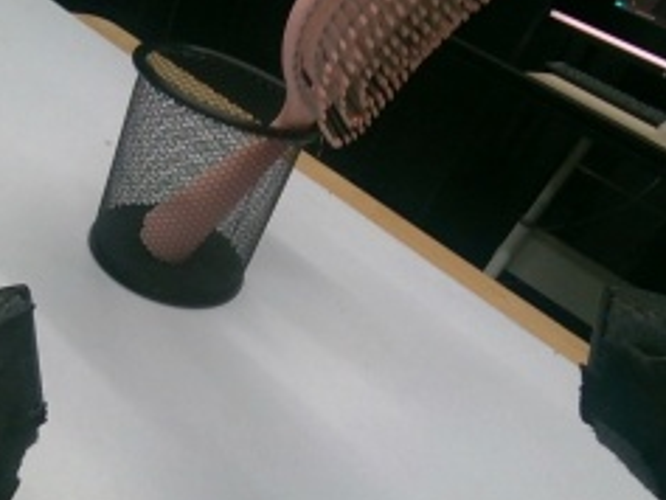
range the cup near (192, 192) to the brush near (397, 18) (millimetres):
107
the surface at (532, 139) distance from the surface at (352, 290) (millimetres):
1401
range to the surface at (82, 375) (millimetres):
223
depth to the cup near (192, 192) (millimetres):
257
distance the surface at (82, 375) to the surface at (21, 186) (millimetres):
136
